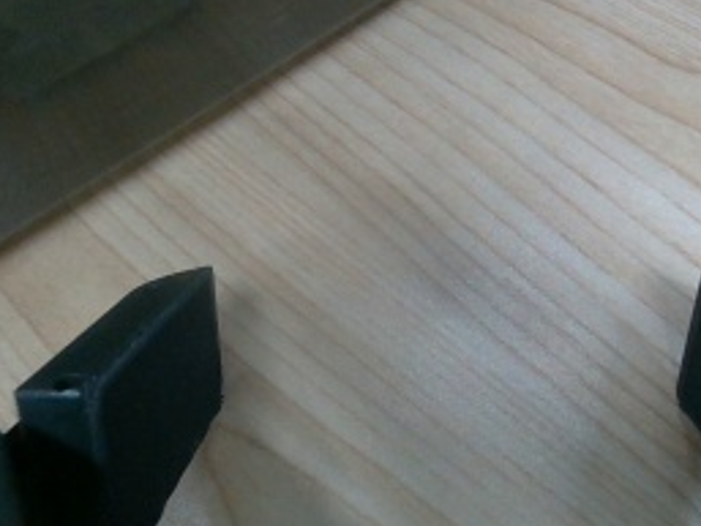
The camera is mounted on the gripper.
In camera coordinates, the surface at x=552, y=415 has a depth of 9.6 centimetres.
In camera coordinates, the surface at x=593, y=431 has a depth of 9.4 centimetres.
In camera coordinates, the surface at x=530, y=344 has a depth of 10.2 centimetres.
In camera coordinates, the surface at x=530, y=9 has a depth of 14.5 centimetres.
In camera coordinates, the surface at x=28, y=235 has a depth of 12.2 centimetres.
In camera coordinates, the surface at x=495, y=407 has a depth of 9.7 centimetres.
